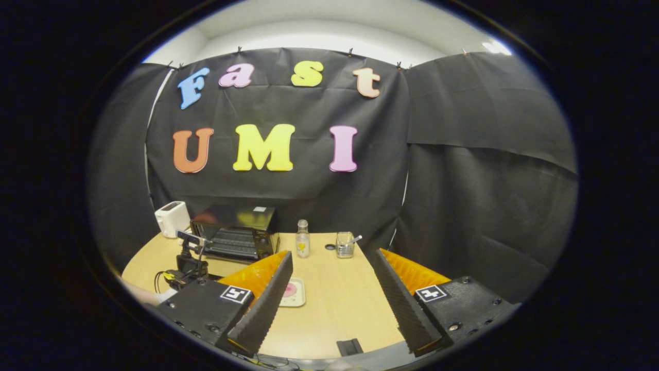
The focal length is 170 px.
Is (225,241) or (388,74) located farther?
(388,74)

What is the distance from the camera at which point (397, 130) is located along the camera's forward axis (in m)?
0.968

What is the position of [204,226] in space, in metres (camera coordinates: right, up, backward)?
(-0.542, -0.182, -0.543)

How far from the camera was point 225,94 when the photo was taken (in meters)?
0.699

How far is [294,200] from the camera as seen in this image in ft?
3.109

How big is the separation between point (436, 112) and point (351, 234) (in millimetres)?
895

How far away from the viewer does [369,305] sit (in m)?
0.391

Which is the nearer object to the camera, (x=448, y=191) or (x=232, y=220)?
(x=232, y=220)

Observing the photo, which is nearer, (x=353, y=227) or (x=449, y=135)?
(x=449, y=135)

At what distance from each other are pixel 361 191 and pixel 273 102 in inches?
32.66

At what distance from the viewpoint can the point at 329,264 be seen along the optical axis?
0.617 meters

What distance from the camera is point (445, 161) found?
27.50 inches

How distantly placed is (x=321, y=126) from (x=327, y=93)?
267 millimetres

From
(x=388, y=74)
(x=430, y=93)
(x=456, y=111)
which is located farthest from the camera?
(x=388, y=74)

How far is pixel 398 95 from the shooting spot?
0.916 m

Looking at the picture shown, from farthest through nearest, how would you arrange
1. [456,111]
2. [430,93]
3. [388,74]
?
1. [388,74]
2. [430,93]
3. [456,111]

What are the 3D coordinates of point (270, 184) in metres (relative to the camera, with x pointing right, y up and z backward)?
(-0.343, 0.037, -0.906)

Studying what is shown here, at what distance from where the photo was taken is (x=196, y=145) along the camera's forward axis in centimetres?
72.7

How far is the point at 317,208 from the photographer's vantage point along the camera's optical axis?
3.265 feet

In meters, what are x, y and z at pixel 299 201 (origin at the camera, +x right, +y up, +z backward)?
(-0.181, -0.079, -0.958)

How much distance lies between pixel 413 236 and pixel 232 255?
40.92 inches

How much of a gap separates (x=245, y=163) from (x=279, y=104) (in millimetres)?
438

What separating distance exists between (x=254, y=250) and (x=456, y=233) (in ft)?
3.114
